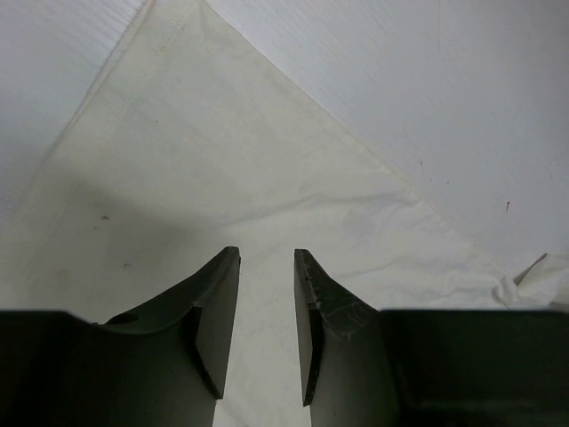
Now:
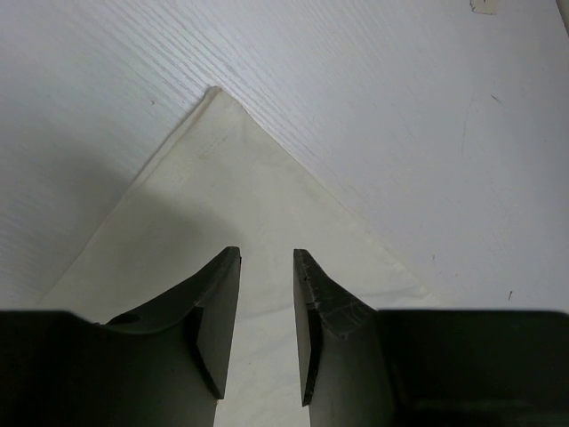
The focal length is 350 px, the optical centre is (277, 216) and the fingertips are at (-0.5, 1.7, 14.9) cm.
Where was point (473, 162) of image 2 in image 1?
[451, 59]
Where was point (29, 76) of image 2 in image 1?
out of view
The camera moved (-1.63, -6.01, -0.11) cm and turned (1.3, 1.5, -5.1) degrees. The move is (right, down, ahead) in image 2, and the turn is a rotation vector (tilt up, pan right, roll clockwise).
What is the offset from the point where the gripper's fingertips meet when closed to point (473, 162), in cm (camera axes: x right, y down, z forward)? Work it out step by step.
In image 1: (451, 59)
Lens distortion: small
Without the rotation = (451, 59) rotated by (-1.3, -1.5, 5.1) degrees = (451, 86)
Disparity in y = 86 - 162 = -76 px
Pixels from centre = 86 - 216 = -130 px
Depth = (focal length * move down - pixels from centre * move ahead) / disparity = (350 * (-6.01) - (-130) * (-0.11)) / (-76) = (-2103.5 - 14.3) / (-76) = -2117.8 / (-76) = 27.9 cm
Right of the camera: about 15.8 cm
Down from the camera: about -4.4 cm
Offset = (right, down, depth) - fingertips = (15.8, -4.4, 27.9) - (-0.5, 1.7, 14.9) = (16.3, -6.1, 13.0) cm
Between the fingers? no
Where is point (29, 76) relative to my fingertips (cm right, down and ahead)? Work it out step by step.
In image 1: out of view, so can't triangulate
Depth by eye: about 15.1 cm
Right of the camera: about -10.9 cm
Down from the camera: about -6.2 cm
Offset = (right, down, depth) - fingertips = (-10.9, -6.2, 15.1) - (-0.5, 1.7, 14.9) = (-10.4, -7.9, 0.2) cm
Between the fingers? no
